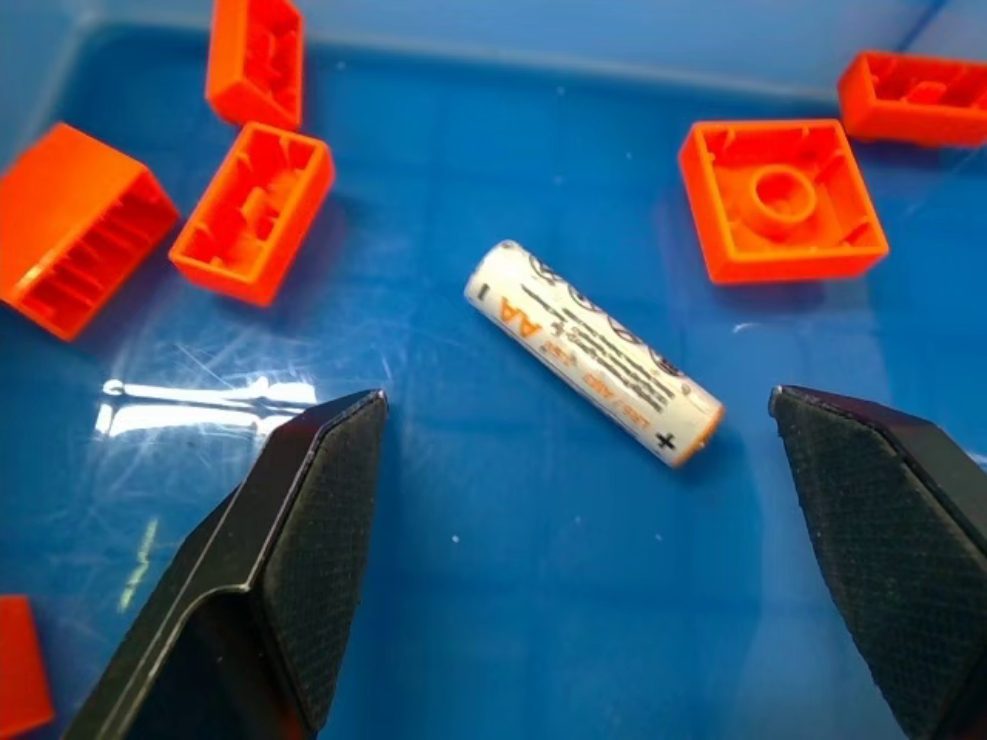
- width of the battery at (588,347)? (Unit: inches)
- 0.5 in.
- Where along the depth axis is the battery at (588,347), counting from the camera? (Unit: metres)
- 0.108 m.
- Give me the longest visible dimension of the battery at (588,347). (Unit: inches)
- 2.0 in.
